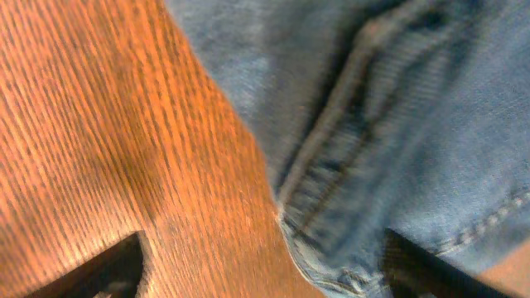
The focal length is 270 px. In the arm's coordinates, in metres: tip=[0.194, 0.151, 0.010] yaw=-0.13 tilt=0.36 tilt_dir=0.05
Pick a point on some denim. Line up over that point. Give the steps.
Denim: pixel (376, 87)
Going straight down, the gripper lands at: (243, 205)
Offset right in the image ~ 0.047 m
Offset up in the image ~ 0.051 m
Image right, in the arm's axes = (cos(yaw), sin(yaw)) = (cos(-0.13), sin(-0.13)) = (0.992, -0.130)
Image up, in the arm's axes = (-sin(yaw), cos(yaw)) = (0.130, 0.992)
Move = offset right * image right + offset up * image up = 0.047 * (0.992, -0.130) + 0.051 * (0.130, 0.992) = (0.053, 0.044) m
Goal = tip + move = (0.194, 0.151) + (0.053, 0.044) = (0.247, 0.195) m
Distance to move = sqrt(0.053**2 + 0.044**2) = 0.069 m
Lined up before the move (within 0.02 m)? 0.069 >= 0.02, so no
